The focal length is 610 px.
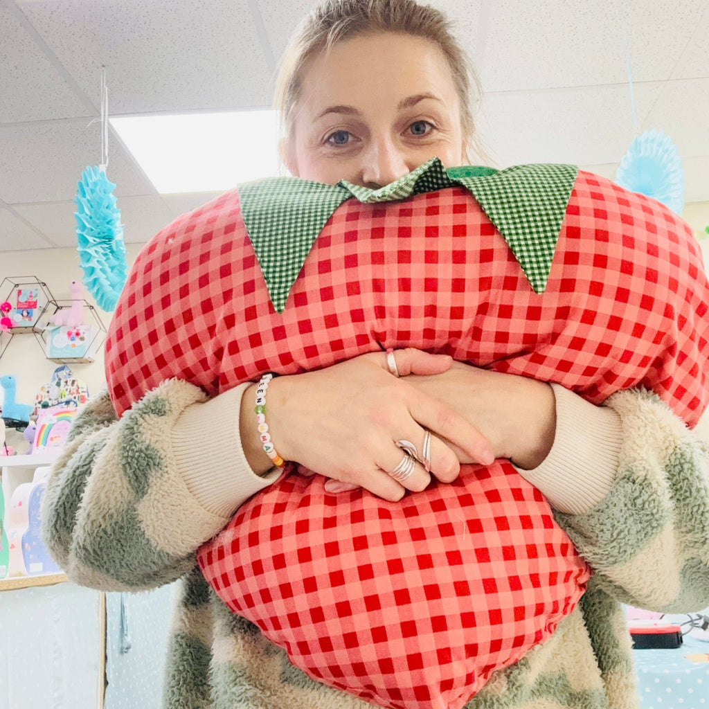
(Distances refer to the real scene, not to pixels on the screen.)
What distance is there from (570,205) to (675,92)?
2.25 metres

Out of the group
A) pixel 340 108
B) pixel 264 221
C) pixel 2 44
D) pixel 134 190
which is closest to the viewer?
pixel 264 221

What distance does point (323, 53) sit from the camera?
77cm

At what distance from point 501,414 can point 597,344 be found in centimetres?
9

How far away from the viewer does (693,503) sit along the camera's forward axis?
1.51ft

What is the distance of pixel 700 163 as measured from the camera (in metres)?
2.88

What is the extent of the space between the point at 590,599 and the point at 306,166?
0.59 m

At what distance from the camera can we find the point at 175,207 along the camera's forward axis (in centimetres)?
296

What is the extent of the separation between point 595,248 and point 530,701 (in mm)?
372

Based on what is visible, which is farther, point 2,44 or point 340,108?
point 2,44

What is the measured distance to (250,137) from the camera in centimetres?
242

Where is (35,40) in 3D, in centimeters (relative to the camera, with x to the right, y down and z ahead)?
(-95, -94, 183)

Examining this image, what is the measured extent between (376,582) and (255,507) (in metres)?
0.12

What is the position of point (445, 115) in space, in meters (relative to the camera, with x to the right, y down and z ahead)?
(0.12, -0.30, 0.77)

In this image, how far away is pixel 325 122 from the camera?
0.74 metres

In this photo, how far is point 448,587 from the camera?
440mm

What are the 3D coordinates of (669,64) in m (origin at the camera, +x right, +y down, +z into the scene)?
(1.10, -1.01, 2.12)

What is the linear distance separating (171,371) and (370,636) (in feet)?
0.91

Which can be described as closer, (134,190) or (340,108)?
(340,108)

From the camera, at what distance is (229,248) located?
0.53 m

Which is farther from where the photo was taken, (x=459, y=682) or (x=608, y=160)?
(x=608, y=160)

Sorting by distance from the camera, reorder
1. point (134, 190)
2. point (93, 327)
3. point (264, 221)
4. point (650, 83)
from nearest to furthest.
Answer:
point (264, 221), point (650, 83), point (134, 190), point (93, 327)

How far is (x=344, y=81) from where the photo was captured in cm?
72
